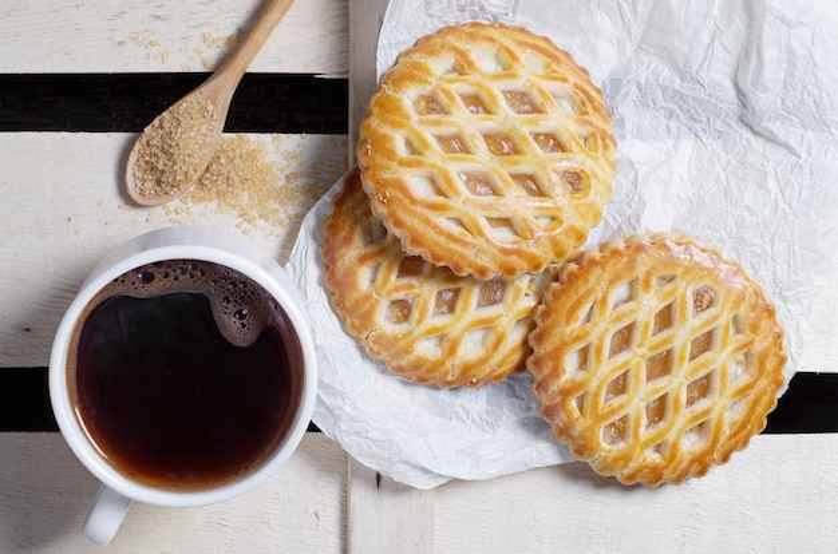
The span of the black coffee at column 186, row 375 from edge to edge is 74 millimetres.
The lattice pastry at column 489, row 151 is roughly 88 millimetres across.
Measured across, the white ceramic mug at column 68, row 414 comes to 84 millimetres.
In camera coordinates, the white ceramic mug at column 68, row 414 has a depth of 469 millimetres.
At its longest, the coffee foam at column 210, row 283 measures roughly 50 millimetres.
